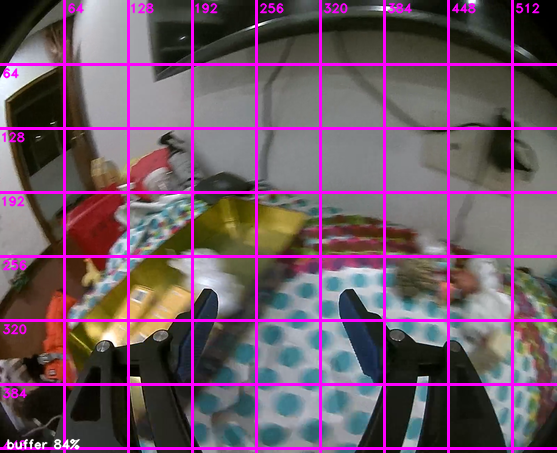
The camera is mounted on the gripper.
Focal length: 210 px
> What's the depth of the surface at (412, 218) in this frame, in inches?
12 inches
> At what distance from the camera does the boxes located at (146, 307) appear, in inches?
7 inches
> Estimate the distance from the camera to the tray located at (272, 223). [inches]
13 inches
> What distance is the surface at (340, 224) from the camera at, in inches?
14 inches
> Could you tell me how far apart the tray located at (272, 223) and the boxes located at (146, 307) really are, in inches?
8 inches
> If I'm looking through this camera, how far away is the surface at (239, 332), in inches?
8 inches
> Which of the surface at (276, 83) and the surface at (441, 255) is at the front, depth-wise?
The surface at (441, 255)
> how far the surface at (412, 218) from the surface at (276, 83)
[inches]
13 inches
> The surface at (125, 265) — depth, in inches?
12 inches
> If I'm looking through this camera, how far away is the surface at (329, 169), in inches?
14 inches
